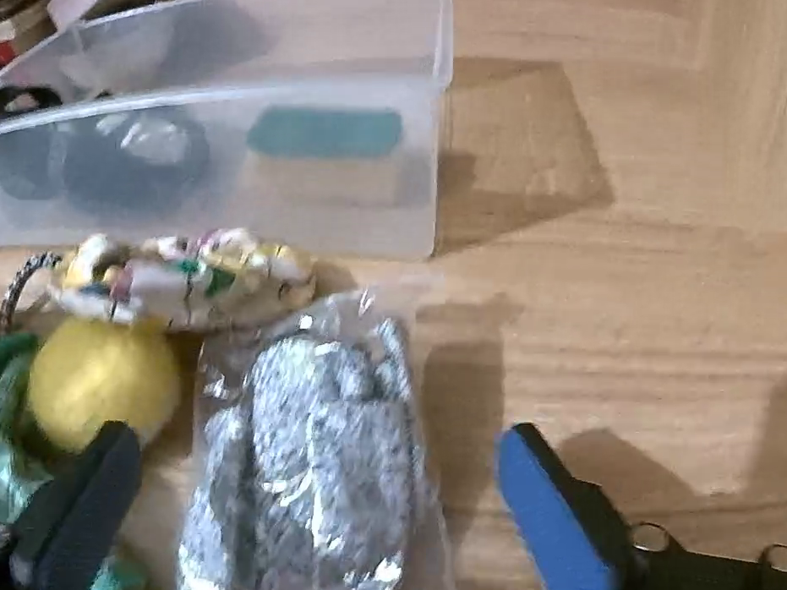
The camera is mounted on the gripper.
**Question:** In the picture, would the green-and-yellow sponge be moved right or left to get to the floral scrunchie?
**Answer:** Left.

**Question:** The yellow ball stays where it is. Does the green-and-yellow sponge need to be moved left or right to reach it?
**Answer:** Left.

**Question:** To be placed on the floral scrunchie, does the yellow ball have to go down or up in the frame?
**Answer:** Up.

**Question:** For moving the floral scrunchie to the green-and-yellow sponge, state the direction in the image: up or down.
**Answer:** Up.

